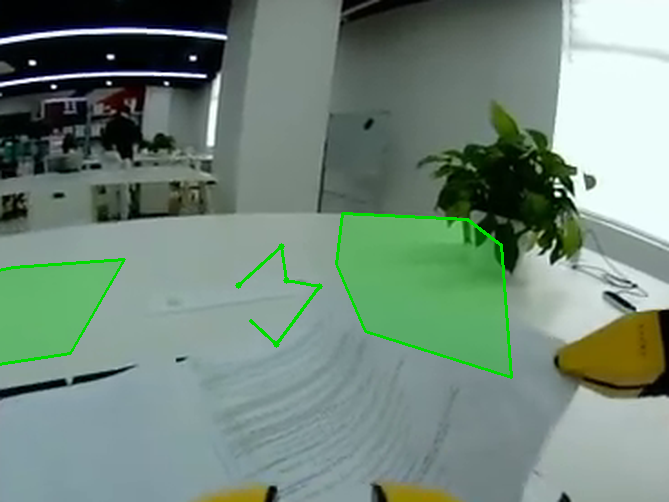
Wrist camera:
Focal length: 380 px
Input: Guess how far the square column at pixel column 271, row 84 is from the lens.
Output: 2.67 m
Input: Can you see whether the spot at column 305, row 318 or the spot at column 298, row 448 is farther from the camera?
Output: The spot at column 305, row 318
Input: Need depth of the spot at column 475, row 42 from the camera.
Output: 2.59 m
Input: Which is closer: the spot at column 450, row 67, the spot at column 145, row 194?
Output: The spot at column 450, row 67
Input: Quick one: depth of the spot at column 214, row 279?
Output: 0.56 m
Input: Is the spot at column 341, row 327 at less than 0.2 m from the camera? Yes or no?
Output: No
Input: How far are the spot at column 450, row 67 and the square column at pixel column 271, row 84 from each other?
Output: 1.43 m
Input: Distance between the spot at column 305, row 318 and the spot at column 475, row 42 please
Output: 3.00 m
